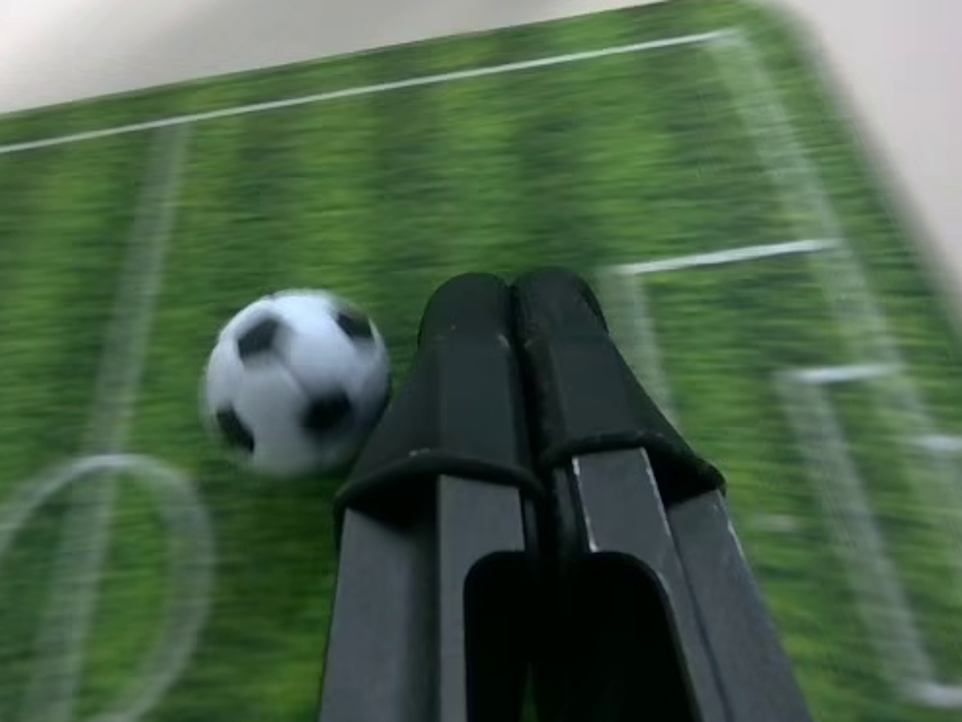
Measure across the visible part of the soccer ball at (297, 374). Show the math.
Real span ≈ 2.4 cm
Endpoints: (242, 466), (342, 302)
Span in the image = sqrt((342 - 242)^2 + (466 - 302)^2) = 192 px
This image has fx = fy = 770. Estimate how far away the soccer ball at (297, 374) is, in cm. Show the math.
Depth = focal length * real span / span in the image = 770 * 2.4 / 192 = 9.6 cm
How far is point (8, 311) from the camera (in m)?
0.130
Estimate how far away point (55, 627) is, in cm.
9.6
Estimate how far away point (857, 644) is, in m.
0.079
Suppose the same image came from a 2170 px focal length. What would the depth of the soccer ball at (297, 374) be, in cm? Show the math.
Depth = focal length * real span / span in the image = 2170 * 2.4 / 192 = 27.1 cm
